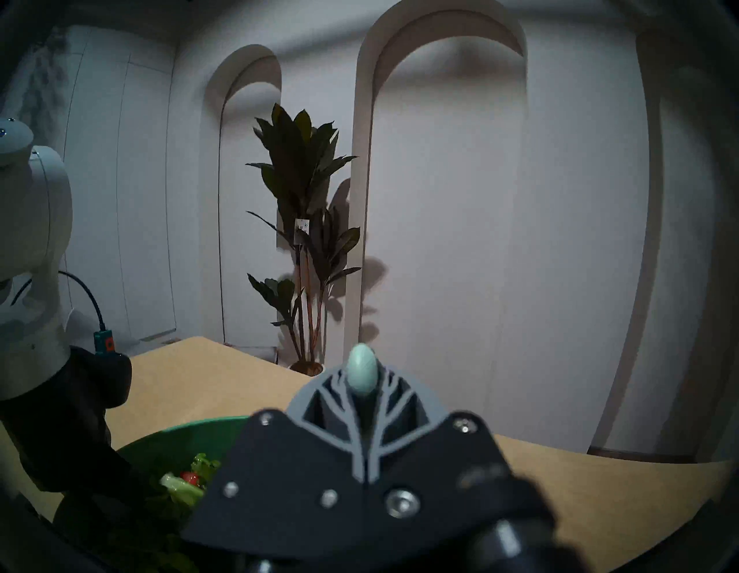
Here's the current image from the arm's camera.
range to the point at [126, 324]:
197.8 cm
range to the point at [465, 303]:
143.5 cm
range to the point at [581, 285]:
103.6 cm
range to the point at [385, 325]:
166.2 cm
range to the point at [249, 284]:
210.0 cm
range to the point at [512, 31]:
106.5 cm
